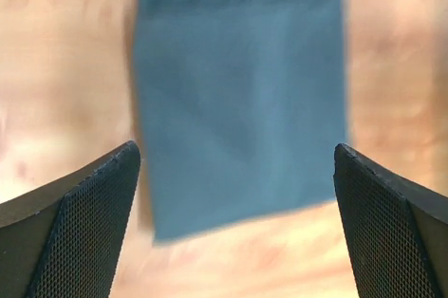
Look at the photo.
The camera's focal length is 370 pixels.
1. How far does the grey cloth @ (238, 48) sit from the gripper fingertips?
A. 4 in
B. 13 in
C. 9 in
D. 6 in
D.
